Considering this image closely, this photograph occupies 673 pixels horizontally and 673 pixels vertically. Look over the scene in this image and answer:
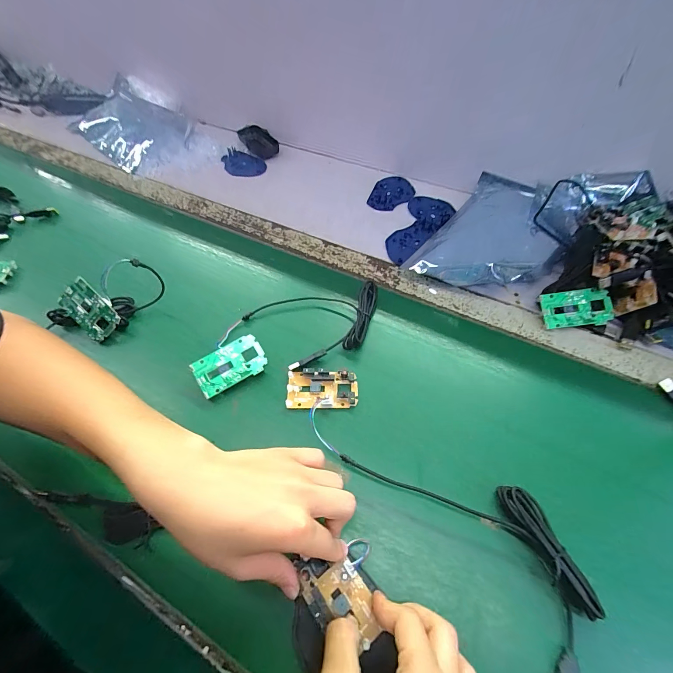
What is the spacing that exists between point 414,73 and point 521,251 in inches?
10.79

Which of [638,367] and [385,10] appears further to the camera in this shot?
[638,367]

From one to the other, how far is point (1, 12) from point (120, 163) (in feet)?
2.376

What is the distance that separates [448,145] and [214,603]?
0.725 metres

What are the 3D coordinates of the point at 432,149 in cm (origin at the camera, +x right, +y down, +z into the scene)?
(18.2, -35.6, 62.1)

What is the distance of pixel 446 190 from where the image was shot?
0.633 meters

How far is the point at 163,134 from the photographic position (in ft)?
2.445

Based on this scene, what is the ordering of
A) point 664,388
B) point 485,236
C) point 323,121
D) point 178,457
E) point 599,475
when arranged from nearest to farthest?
point 178,457 < point 599,475 < point 664,388 < point 485,236 < point 323,121

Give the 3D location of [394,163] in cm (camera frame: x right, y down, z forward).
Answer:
(12.3, -36.6, 68.8)

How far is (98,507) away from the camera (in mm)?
301

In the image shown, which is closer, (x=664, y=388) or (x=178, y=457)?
(x=178, y=457)

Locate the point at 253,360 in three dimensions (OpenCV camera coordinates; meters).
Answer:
(-0.096, 0.027, 0.375)

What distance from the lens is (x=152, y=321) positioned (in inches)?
17.47

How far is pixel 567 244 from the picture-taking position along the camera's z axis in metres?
0.454

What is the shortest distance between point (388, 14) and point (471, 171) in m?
0.444

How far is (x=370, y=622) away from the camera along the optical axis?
25.2cm

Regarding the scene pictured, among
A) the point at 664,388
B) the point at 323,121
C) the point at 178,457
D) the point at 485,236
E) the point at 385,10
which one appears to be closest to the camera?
the point at 178,457

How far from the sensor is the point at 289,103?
0.638m

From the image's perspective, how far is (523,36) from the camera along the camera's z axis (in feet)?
1.175

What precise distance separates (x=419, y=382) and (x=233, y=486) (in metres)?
0.233

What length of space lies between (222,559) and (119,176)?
0.761 meters

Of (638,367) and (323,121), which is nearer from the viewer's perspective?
(638,367)

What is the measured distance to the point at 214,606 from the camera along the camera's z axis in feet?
0.876
